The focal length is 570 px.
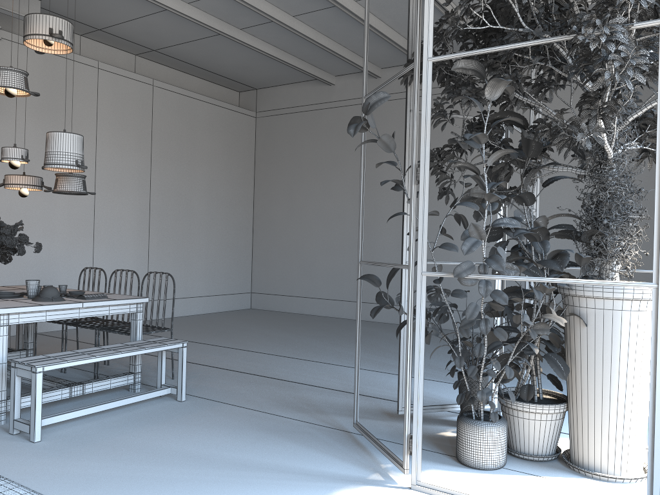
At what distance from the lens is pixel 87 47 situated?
28.4 ft

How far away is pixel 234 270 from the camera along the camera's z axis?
428 inches

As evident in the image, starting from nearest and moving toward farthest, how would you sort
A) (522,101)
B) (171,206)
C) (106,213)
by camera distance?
(522,101), (106,213), (171,206)

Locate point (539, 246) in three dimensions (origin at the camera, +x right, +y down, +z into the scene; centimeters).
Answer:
(117, -1, 319)

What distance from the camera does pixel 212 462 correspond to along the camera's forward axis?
3292mm

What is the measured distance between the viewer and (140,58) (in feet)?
31.1

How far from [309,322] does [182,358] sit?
500 cm

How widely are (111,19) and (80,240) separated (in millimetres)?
3106

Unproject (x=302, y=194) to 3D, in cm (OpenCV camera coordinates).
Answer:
(-51, -99, 1063)

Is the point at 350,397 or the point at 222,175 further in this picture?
the point at 222,175

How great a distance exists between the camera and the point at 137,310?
188 inches

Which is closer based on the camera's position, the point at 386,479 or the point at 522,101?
the point at 386,479

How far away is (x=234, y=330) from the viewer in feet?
27.5

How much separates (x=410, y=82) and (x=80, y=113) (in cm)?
579

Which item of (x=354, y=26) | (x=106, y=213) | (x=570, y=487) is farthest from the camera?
(x=106, y=213)

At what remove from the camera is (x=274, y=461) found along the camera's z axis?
11.0 ft

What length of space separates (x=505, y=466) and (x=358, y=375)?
1.05m

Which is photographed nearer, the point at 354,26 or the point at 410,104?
the point at 410,104

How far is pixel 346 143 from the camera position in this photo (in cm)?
1013

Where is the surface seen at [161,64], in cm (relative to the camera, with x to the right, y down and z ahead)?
(-290, -316, 984)

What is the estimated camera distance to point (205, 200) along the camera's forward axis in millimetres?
10172

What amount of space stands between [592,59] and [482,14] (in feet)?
2.09

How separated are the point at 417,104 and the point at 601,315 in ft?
5.07
